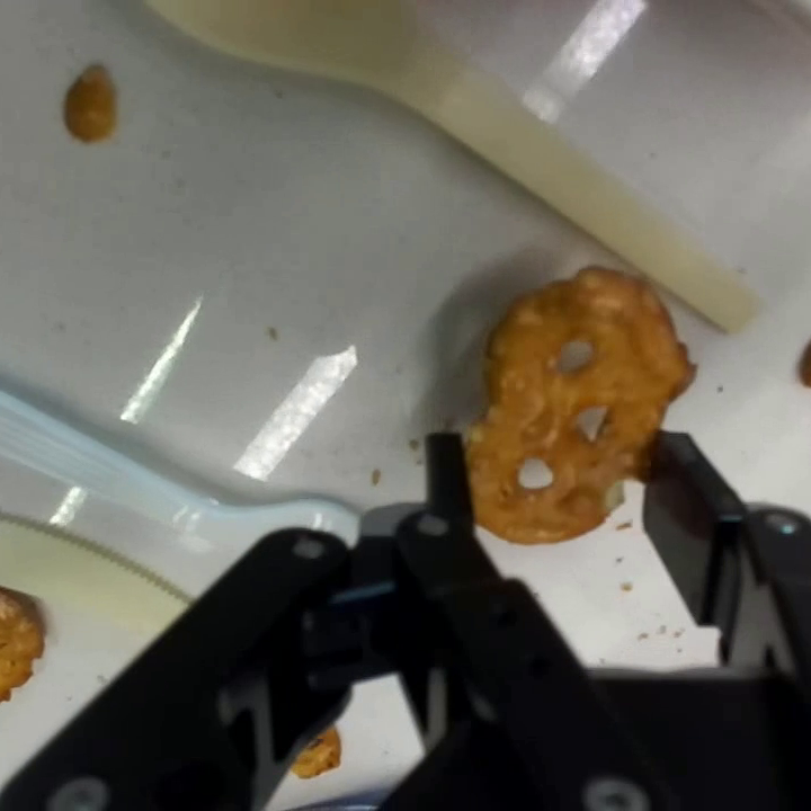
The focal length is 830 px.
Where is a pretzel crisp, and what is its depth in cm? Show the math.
Location: (596, 311)
Endpoints: (499, 534), (632, 277)
Size in the image = sqrt((632 - 499)^2 + (534 - 277)^2) = 289 px
Real size ≈ 5.7 cm
Distance = focal length * real size / size in the image = 830 * 5.7 / 289 = 16.4 cm
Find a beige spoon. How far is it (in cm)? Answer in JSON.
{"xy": [350, 41], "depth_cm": 14.8}
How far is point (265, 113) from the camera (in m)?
0.153
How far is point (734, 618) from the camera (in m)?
0.127
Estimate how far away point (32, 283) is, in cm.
16.5
